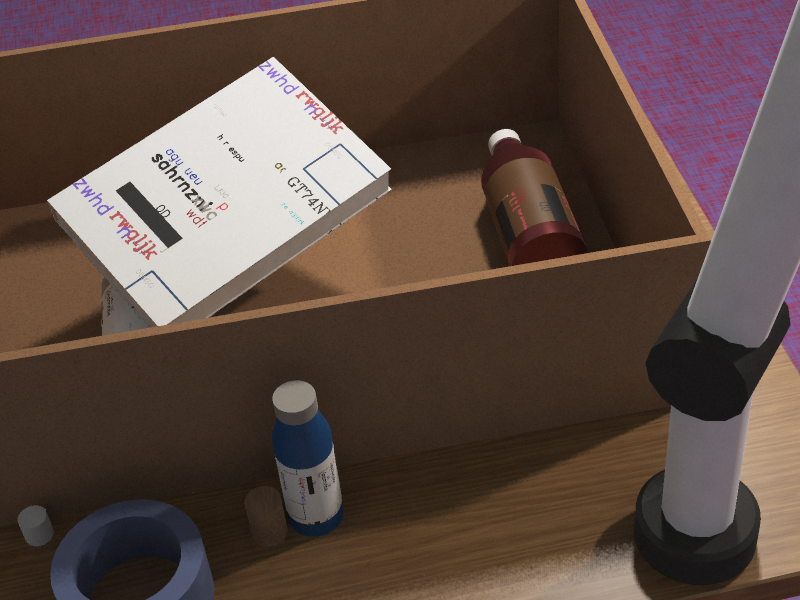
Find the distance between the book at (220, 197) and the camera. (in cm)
About 111.8 cm
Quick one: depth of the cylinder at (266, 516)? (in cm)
About 98.3 cm
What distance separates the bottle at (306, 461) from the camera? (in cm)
About 95.2 cm
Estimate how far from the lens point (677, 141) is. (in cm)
About 249.7 cm
